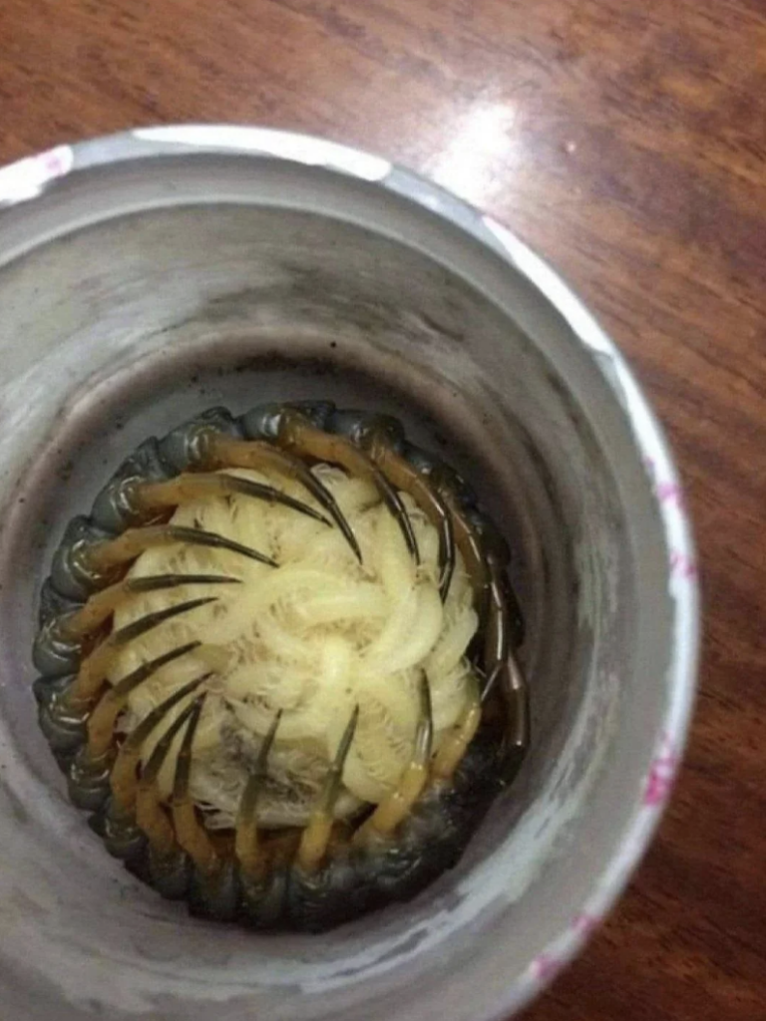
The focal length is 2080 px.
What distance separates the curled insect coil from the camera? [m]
0.197 m
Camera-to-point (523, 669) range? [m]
0.201 m
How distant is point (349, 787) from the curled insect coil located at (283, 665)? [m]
0.013 m
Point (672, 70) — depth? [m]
0.207 m
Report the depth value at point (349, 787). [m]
0.198 m
